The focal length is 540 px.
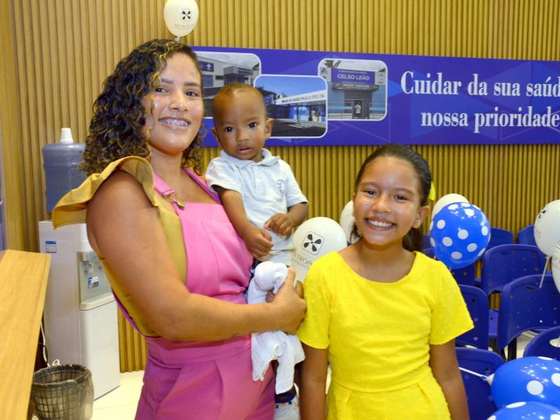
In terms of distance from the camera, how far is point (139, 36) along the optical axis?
4.45m

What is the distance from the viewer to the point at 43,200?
433 centimetres

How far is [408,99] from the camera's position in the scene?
17.1ft

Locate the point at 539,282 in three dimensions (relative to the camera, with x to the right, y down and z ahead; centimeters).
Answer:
(154, 43, 318)

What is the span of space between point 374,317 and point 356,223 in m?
0.31

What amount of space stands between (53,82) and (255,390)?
361cm

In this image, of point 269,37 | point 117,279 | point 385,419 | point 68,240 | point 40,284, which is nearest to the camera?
point 117,279

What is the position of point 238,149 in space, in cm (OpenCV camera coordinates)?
(-16, -23, 209)

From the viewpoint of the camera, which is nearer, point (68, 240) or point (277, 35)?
point (68, 240)

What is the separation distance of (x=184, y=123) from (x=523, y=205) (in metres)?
5.37

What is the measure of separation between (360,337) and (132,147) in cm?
87

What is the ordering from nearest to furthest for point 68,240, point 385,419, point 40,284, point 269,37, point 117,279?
point 117,279
point 385,419
point 40,284
point 68,240
point 269,37

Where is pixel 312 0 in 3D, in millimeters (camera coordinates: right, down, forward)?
(299, -1926, 4945)

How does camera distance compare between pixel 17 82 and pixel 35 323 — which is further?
pixel 17 82

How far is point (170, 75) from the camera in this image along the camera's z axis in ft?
4.68

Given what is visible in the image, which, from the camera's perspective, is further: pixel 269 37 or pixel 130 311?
pixel 269 37

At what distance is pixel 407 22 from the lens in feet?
17.2

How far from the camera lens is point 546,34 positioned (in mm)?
5772

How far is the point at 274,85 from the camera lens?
4744 millimetres

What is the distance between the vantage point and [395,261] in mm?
1746

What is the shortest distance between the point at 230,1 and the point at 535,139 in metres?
3.52

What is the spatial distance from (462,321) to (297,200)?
79 centimetres

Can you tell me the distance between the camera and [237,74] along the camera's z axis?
4620 mm
